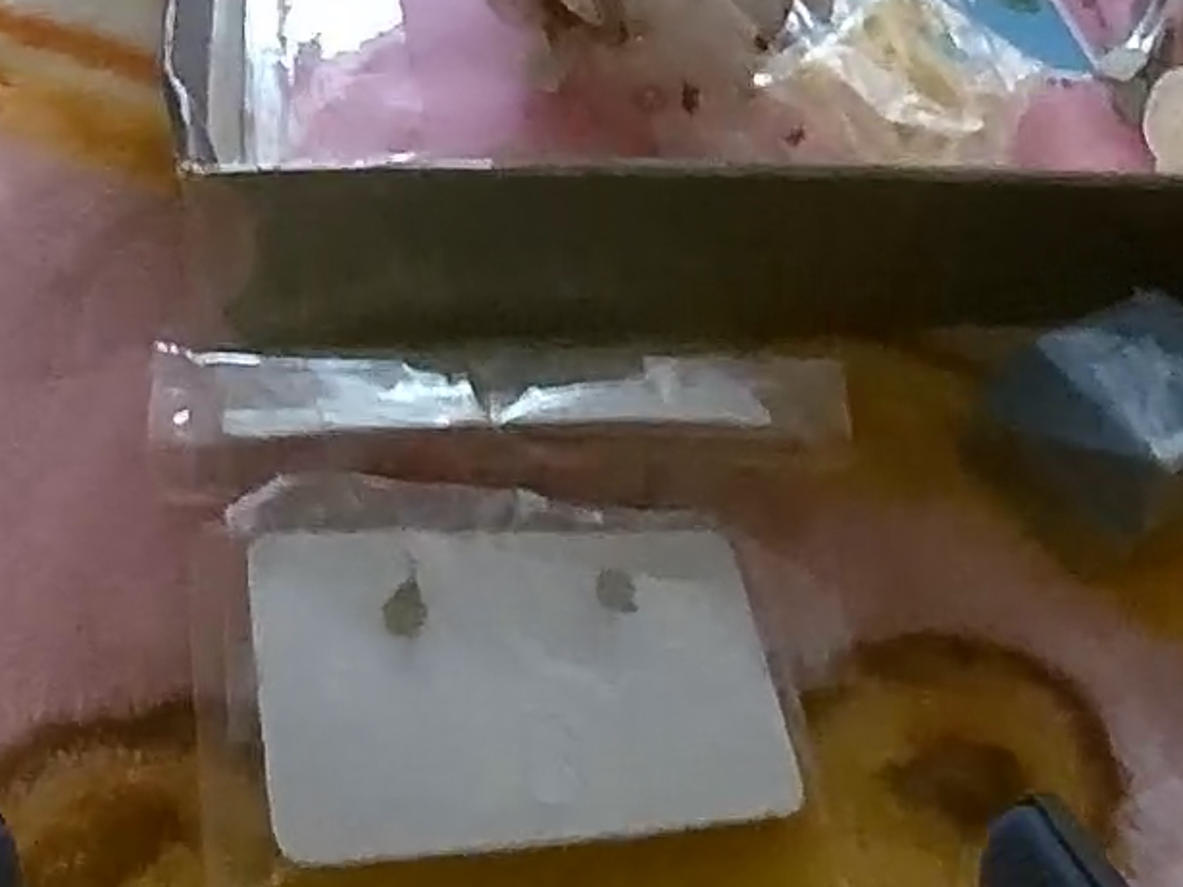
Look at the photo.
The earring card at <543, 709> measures 1.5 in across.
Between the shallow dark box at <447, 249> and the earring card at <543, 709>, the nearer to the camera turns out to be the earring card.
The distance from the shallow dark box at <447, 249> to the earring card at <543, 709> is 2.6 in.
